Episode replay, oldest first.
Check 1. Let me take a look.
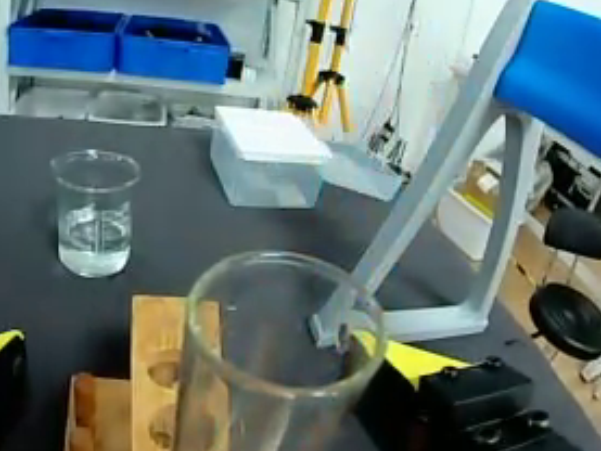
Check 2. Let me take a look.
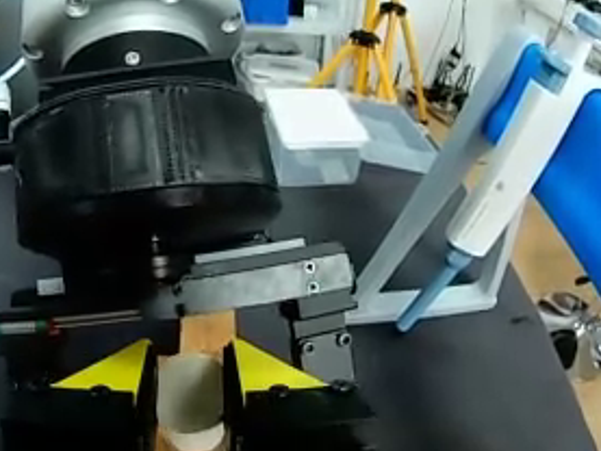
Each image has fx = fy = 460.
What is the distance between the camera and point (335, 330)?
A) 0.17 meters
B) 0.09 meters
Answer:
A) 0.17 meters
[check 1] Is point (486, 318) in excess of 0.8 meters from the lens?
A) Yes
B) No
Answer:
B) No
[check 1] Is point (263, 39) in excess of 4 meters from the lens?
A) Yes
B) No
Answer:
B) No
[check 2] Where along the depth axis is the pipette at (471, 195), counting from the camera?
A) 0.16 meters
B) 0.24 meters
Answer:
B) 0.24 meters
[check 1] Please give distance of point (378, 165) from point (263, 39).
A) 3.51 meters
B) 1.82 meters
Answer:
B) 1.82 meters
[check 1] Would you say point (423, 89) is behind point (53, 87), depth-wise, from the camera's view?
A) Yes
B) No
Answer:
A) Yes
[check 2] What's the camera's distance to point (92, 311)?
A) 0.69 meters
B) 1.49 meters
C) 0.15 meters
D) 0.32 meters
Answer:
C) 0.15 meters
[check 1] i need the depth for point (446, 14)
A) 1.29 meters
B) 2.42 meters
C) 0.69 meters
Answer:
B) 2.42 meters
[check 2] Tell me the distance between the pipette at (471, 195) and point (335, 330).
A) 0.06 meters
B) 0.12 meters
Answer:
B) 0.12 meters
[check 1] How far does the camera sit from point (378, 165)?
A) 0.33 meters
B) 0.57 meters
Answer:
B) 0.57 meters
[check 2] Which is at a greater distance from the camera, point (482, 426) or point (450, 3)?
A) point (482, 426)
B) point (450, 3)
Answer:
B) point (450, 3)
